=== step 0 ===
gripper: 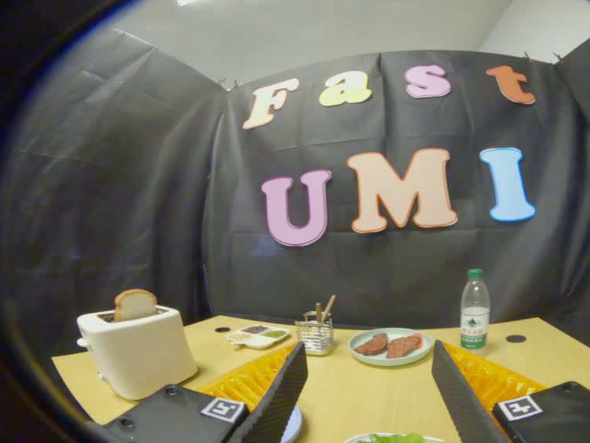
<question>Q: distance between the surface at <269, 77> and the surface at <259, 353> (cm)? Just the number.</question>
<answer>152.1</answer>
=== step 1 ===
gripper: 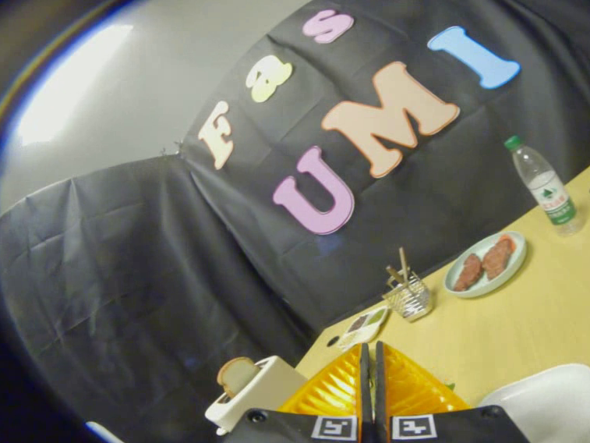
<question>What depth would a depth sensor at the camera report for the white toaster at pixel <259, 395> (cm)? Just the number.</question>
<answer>33.8</answer>
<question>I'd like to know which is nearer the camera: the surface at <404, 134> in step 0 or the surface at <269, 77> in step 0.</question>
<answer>surface at <404, 134> in step 0</answer>
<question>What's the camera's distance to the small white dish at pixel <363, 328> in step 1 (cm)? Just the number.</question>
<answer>63.2</answer>
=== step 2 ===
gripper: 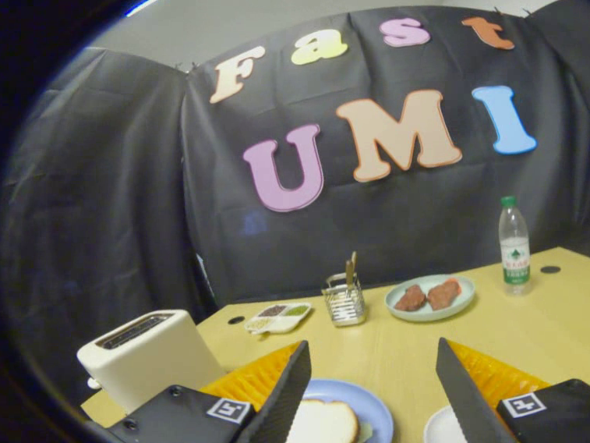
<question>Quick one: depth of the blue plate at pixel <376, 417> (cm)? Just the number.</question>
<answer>18.8</answer>
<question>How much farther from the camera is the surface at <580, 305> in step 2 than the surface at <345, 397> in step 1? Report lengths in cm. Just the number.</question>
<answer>12.2</answer>
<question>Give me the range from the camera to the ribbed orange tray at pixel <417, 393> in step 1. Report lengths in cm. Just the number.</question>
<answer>7.2</answer>
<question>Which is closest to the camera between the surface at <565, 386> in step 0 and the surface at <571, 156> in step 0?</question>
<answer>surface at <565, 386> in step 0</answer>
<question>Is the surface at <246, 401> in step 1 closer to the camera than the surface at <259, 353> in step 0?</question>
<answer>Yes</answer>
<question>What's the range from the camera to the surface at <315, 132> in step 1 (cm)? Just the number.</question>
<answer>90.6</answer>
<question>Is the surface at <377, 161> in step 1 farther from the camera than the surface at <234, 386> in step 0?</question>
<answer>Yes</answer>
